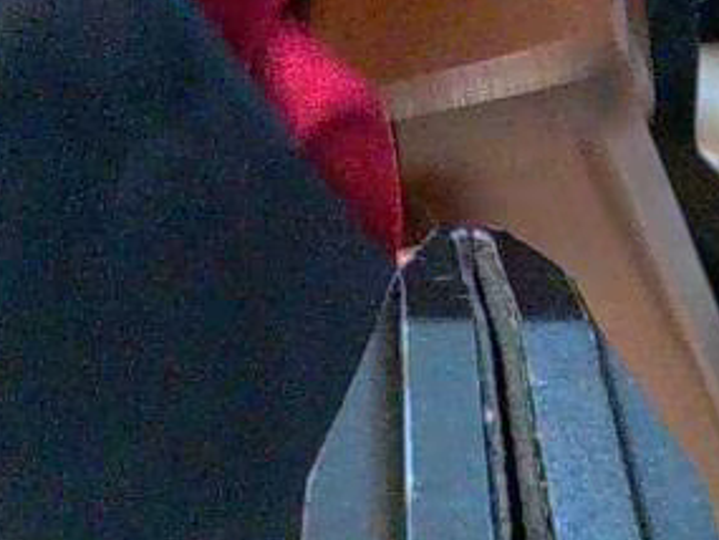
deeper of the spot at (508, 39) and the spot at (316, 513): the spot at (508, 39)
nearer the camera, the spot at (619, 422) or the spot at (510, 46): the spot at (619, 422)
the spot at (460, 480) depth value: 7.3 centimetres
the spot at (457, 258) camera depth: 9.6 centimetres
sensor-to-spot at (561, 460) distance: 7.4 centimetres
